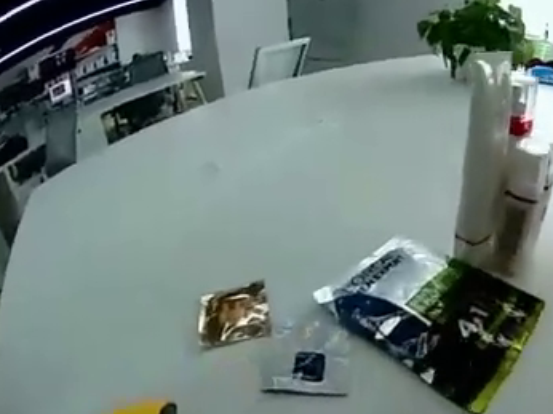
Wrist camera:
Compute the depth of pixel 411,39 in camera coordinates. Its depth is about 244.3 cm.
Distance of pixel 202,149 from the lens? 67.3 cm from the camera.
Estimate the distance between the camera and pixel 234,171. It's 53.5 cm away.
Q: distance between pixel 261,189 and pixel 202,149? It comes to 26.4 cm.
